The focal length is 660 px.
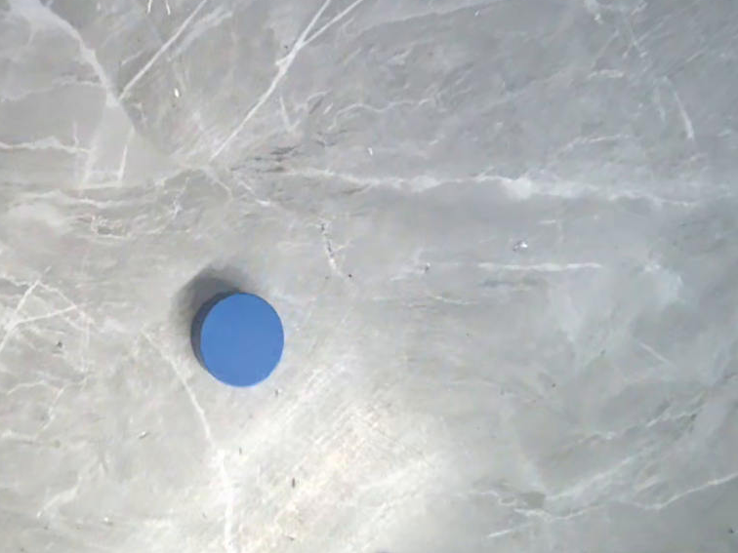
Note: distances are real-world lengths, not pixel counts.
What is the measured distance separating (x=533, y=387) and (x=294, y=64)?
150 mm

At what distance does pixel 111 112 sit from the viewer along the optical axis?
21.5 cm

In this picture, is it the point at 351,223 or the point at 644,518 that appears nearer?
the point at 351,223

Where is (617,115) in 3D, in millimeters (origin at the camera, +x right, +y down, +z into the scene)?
(94, -63, 309)

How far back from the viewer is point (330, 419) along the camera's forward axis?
25.6 centimetres

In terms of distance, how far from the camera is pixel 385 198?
26.3cm

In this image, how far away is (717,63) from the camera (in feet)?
1.084

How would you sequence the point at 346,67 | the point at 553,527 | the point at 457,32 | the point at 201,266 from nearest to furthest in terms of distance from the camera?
the point at 201,266 < the point at 346,67 < the point at 457,32 < the point at 553,527

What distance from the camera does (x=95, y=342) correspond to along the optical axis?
0.705 ft

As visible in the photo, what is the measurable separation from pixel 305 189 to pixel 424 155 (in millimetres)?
50

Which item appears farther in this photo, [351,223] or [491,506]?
[491,506]

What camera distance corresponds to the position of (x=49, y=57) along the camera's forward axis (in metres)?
0.204

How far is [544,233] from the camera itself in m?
0.295

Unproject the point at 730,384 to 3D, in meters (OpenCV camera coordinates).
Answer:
(0.138, 0.039, 0.334)

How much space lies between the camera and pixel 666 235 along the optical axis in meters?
0.320

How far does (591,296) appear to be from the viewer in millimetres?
304

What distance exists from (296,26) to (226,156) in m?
0.054

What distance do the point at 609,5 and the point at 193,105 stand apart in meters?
0.179

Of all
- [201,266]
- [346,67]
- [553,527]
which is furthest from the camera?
[553,527]

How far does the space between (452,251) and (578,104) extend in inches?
3.10

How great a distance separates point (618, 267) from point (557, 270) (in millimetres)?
27

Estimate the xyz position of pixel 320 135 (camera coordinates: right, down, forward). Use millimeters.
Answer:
(-19, -50, 251)
